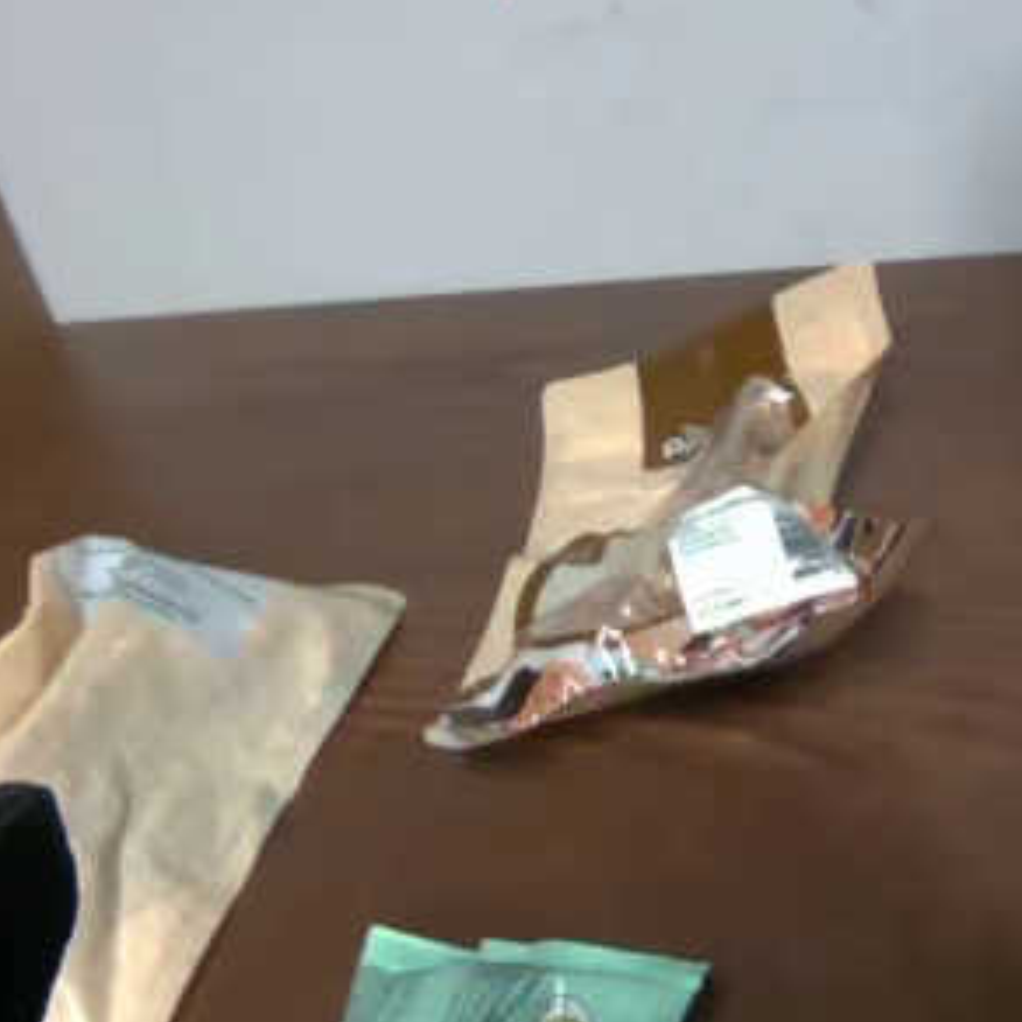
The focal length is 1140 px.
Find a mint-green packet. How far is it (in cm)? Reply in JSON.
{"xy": [512, 1009], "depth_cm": 23.2}
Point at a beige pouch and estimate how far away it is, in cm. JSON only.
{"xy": [162, 687], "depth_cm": 35.1}
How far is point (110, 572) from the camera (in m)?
0.369
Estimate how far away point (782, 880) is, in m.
0.293
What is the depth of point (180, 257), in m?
0.702
